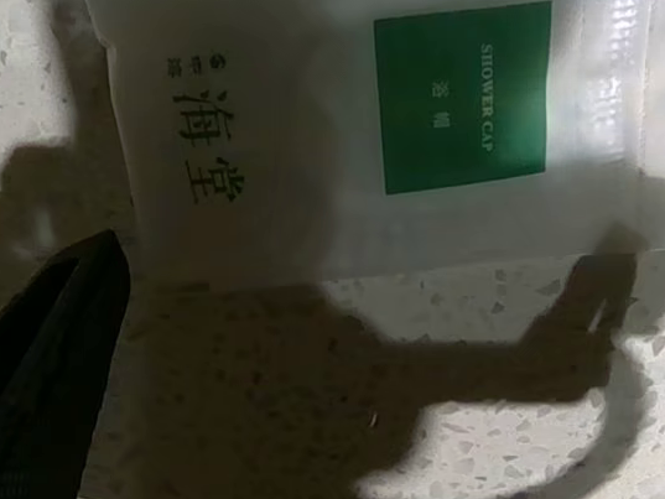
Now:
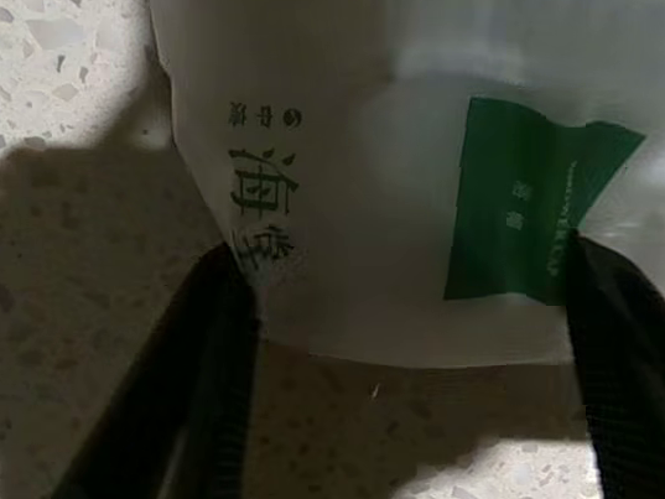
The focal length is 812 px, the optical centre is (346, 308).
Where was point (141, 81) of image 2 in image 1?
[53, 56]
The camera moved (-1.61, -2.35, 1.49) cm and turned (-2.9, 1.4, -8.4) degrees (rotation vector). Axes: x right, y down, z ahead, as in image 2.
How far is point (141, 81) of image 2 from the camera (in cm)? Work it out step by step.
In image 1: (53, 56)
Lens distortion: small
Without the rotation = (53, 56) rotated by (2.9, -1.4, 8.4) degrees = (69, -35)
Parallax in y = -35 - 81 = -116 px
Pixels from centre = -35 - 308 = -343 px
Depth = (focal length · move down - pixels from centre · move ahead) / parallax = (812 · (-2.35) - (-343) · 1.49) / (-116) = (-1908.2 - (-511.07)) / (-116) = -1397.13 / (-116) = 12.0 cm
